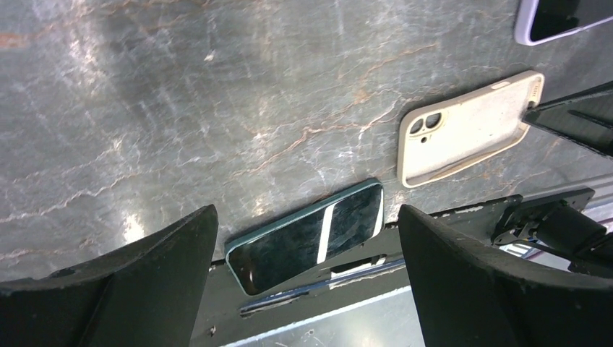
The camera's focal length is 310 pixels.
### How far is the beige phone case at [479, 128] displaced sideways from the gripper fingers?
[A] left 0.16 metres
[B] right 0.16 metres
B

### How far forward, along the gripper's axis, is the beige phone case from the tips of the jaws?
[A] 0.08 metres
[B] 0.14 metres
B

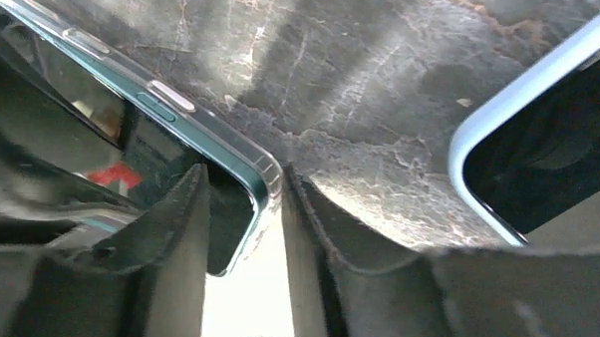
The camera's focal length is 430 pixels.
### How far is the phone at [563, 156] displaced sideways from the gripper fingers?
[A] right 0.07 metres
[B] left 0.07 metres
A

